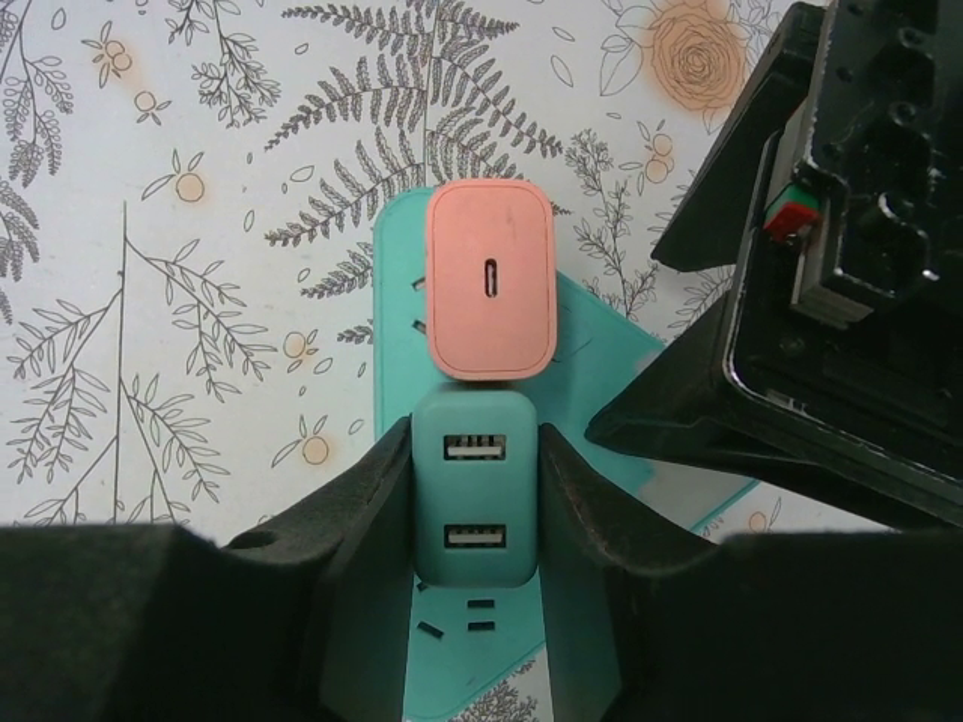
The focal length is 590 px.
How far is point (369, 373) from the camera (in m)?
0.192
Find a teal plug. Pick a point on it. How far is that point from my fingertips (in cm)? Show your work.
Where the fingertips would meet: at (477, 434), depth ~ 14.9 cm
Teal plug: at (473, 435), depth ~ 11.8 cm
Ahead = object depth - fingertip depth = 11.8 - 14.9 = -3.1 cm
Right of the fingertips ~ -0.1 cm
Down from the fingertips ~ -0.4 cm
Straight-line distance = sqrt(ahead**2 + right**2 + down**2) = sqrt((-3.1)**2 + (-0.1)**2 + (-0.4)**2) = 3.1 cm
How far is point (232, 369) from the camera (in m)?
0.181
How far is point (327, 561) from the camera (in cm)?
6.7
